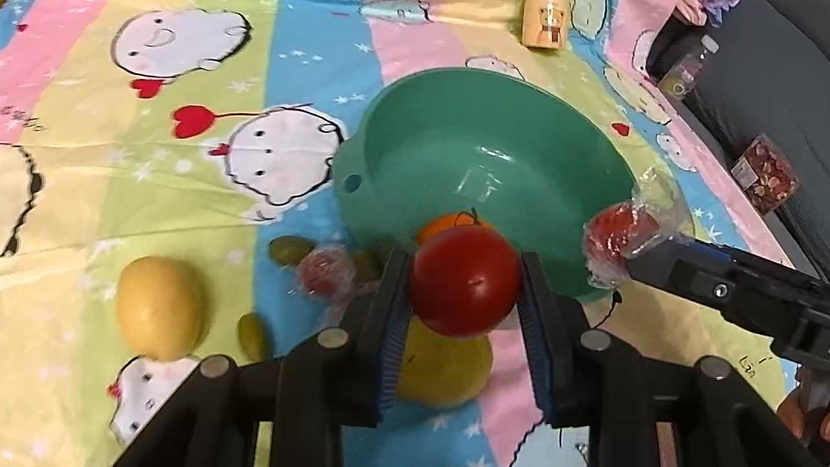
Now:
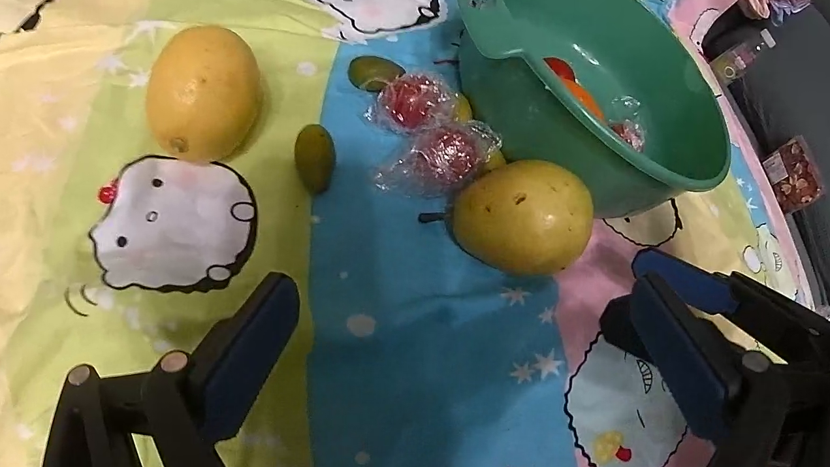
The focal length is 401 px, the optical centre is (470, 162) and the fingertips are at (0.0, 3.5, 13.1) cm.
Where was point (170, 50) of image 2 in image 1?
[125, 282]
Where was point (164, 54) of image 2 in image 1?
[121, 280]
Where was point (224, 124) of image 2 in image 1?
[179, 335]
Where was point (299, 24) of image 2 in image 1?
[221, 214]
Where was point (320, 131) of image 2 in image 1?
[255, 318]
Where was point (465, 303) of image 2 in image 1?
[392, 436]
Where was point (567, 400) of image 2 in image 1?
out of view
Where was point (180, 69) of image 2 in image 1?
[135, 303]
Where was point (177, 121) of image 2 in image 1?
[146, 342]
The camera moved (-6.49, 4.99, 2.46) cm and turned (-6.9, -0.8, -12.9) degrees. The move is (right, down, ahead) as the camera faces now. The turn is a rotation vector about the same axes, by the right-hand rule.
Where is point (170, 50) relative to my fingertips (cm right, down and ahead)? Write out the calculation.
In image 1: (125, 282)
Lens distortion: too large to triangulate
Depth by eye ≈ 11.8 cm
Right of the camera ≈ -11.5 cm
Down from the camera ≈ -4.3 cm
From the fingertips = (right, down, depth) - fingertips = (-11.5, -4.3, 11.8) - (0.0, 3.5, 13.1) = (-11.5, -7.8, -1.3) cm
If I closed now, would that point be between the fingertips? no
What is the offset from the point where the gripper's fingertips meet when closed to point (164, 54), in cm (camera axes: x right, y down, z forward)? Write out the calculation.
In image 1: (121, 280)
Lens distortion: too large to triangulate
Depth by eye ≈ 11.8 cm
Right of the camera ≈ -11.9 cm
Down from the camera ≈ -4.2 cm
From the fingertips = (right, down, depth) - fingertips = (-11.9, -4.2, 11.8) - (0.0, 3.5, 13.1) = (-11.9, -7.7, -1.3) cm
If I closed now, would that point be between the fingertips? no
